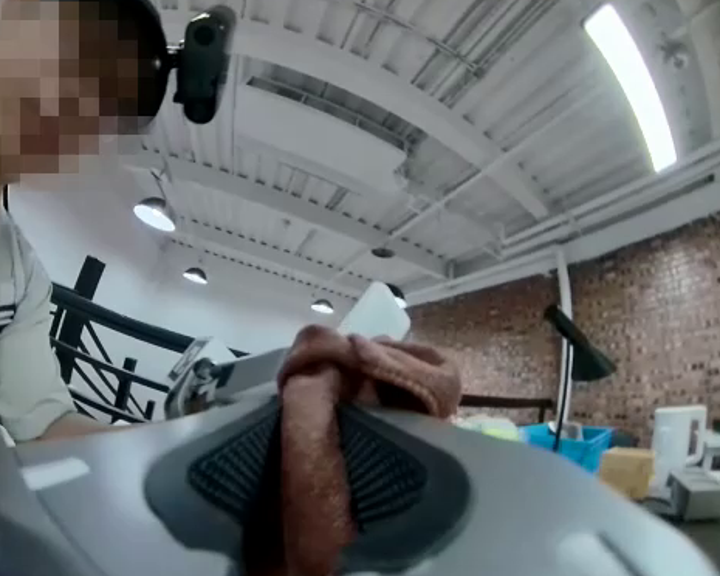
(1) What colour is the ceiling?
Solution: White
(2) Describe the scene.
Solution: A reddish-brown, cloth-like item is draped over a grey surface with a dark ridged patch, close to the camera. A person with a blurred face, wearing head-mounted gear, is at the left. Behind are a brick wall, a lamp, some containers and a high ceiling with exposed beams and lights.
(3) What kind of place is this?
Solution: An indoor workshop-like room
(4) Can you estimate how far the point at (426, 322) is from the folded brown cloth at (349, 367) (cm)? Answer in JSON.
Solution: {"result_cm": 419}
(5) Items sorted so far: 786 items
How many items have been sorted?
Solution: 786 items
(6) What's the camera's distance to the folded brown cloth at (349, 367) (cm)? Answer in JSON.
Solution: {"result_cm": 11}
